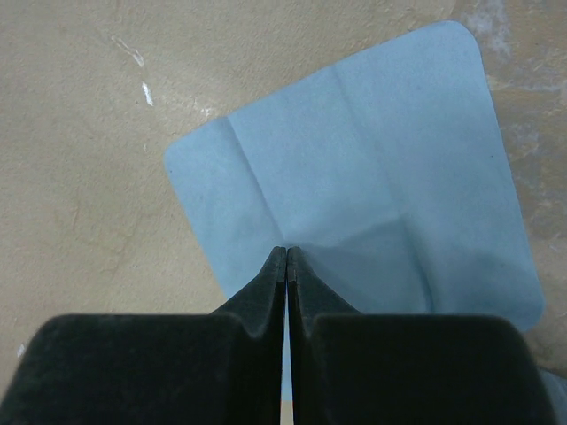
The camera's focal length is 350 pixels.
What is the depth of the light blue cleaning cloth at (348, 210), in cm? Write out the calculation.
Real span ≈ 13.4 cm
Endpoints: (203, 248), (509, 169)
Span in pixels = √((509 − 203)² + (248 − 169)²) = 316 px
Distance = focal length × real span / span in pixels = 350 × 13.4 / 316 = 14.8 cm
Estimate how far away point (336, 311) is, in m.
0.082
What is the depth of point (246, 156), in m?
0.149
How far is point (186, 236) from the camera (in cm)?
15.9
